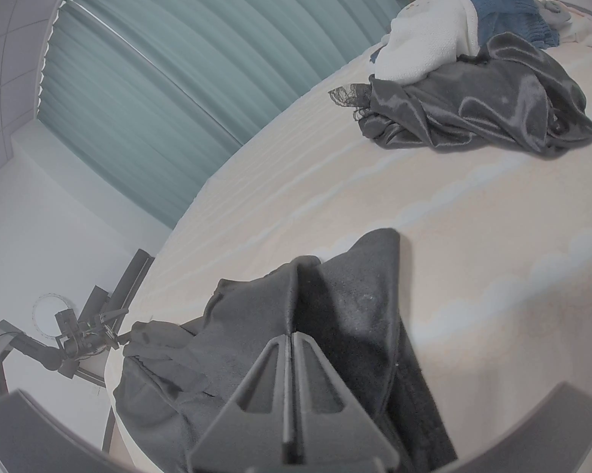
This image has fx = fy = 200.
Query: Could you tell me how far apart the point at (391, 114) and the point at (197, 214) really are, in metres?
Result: 0.783 m.
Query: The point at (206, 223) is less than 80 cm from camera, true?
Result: Yes.
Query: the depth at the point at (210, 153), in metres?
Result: 1.535 m.
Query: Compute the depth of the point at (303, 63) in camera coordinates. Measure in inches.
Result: 40.1 in.
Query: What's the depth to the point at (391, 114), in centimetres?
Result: 16.7 cm.
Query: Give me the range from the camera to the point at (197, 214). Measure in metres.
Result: 0.760 m.
